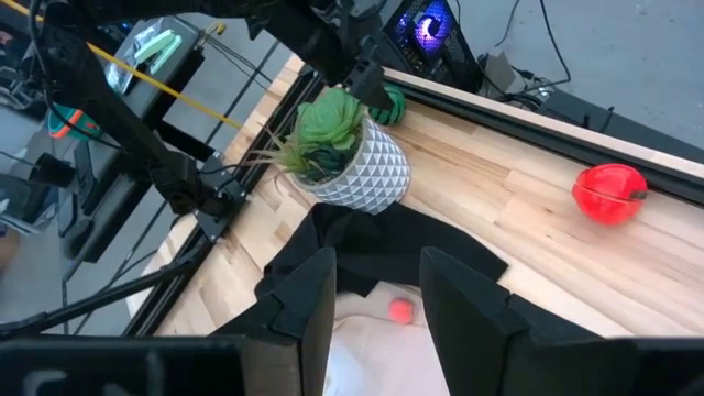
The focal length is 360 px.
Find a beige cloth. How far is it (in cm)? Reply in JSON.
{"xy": [382, 362], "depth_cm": 44.7}
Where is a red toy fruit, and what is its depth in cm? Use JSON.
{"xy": [609, 190], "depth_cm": 34.0}
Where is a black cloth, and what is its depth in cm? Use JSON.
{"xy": [380, 241], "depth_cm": 48.1}
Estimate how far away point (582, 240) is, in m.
0.378
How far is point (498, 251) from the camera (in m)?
0.422
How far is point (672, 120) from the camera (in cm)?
108.1
